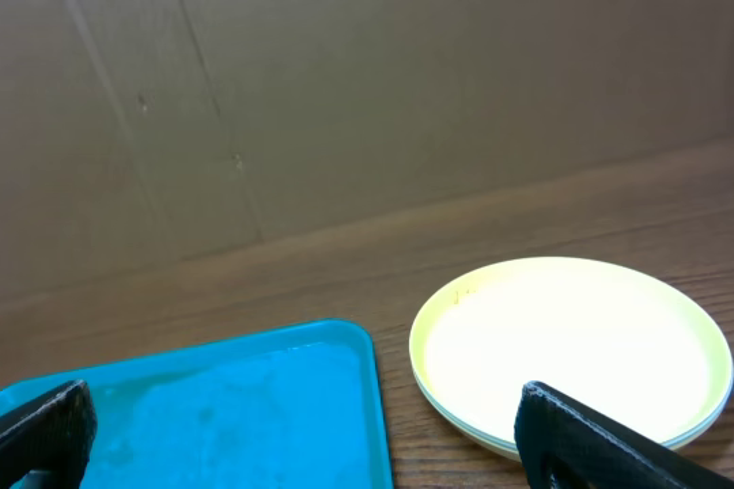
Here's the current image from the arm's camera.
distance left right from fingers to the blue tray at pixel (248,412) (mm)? 45 left
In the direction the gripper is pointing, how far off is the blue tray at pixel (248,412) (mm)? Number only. 190
